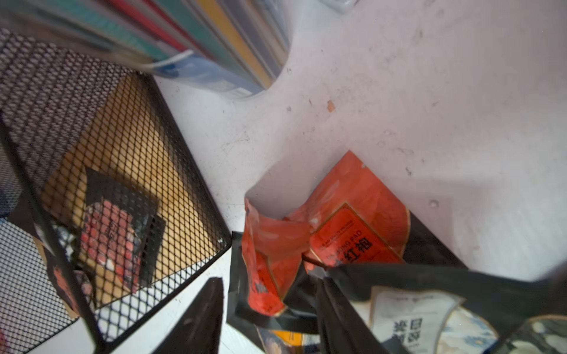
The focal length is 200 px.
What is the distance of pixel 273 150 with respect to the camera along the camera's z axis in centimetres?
13.6

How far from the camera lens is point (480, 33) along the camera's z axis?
0.300 ft

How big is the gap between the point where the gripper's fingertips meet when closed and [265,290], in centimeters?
0.9

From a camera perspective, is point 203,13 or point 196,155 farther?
point 196,155

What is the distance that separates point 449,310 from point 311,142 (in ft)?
0.338

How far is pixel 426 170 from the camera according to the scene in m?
0.107

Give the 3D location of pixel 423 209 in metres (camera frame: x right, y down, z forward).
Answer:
(0.083, 0.017, 0.111)

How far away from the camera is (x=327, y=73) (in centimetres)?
11.6

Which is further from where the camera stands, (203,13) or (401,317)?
(401,317)

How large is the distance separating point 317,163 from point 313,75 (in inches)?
1.96

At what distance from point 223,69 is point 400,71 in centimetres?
9.1

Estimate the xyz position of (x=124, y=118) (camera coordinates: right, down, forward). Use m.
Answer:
(-0.123, -0.044, 0.161)

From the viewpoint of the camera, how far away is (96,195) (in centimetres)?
17.7

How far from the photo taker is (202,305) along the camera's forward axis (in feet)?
0.229

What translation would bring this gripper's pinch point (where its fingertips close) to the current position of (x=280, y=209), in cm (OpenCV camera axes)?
(0.3, -2.9, 4.6)

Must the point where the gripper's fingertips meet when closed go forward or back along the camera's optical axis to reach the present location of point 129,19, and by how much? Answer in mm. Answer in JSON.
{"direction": "back", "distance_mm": 40}

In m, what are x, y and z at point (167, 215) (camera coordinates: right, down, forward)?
(-0.089, 0.029, 0.163)

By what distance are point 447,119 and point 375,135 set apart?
0.109 feet

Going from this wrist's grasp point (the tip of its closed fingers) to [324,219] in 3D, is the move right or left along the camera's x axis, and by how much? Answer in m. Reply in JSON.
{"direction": "right", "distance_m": 0.029}

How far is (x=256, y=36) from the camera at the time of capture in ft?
0.303

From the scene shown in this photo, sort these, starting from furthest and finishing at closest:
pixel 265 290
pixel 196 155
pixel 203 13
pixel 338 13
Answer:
pixel 196 155
pixel 338 13
pixel 265 290
pixel 203 13

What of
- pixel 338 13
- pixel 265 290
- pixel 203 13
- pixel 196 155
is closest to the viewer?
pixel 203 13

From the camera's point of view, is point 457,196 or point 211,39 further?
point 457,196

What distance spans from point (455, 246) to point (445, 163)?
4.4 centimetres

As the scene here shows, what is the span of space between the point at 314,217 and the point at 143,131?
146 mm

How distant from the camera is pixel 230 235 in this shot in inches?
6.31

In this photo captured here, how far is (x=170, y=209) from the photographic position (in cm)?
16.0
